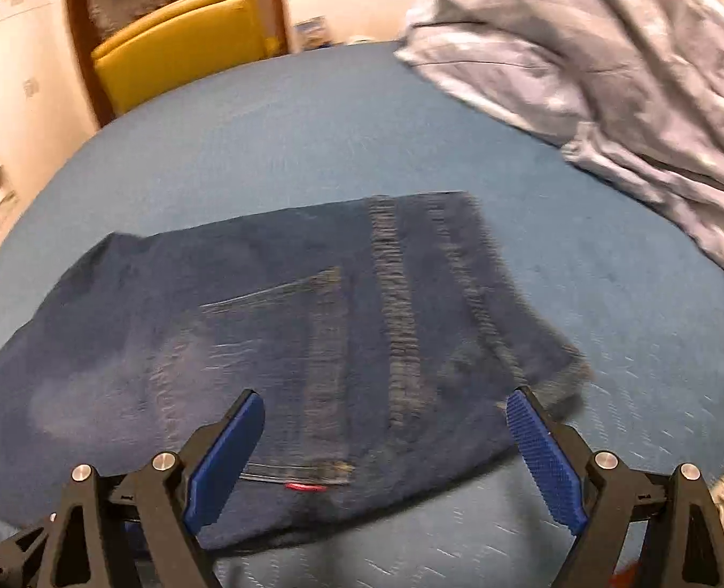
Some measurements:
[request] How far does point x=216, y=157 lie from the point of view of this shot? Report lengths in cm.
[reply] 45.2
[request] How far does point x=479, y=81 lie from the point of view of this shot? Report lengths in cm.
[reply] 46.4
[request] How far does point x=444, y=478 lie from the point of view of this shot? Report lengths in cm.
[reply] 14.5
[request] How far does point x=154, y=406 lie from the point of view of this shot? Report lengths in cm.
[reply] 17.4
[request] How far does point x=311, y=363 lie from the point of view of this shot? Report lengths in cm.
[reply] 18.6
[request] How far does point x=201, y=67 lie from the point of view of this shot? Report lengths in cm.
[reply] 118.7
